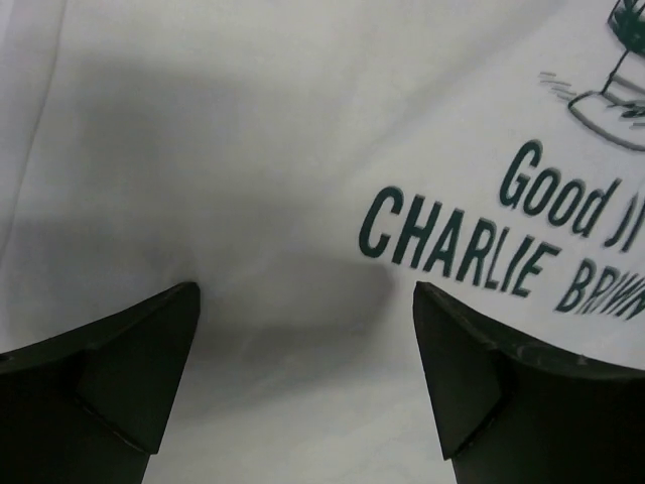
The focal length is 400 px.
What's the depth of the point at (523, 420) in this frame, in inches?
3 inches
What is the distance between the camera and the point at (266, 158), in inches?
5 inches
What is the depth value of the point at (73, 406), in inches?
3 inches
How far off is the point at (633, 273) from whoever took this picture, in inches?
9 inches
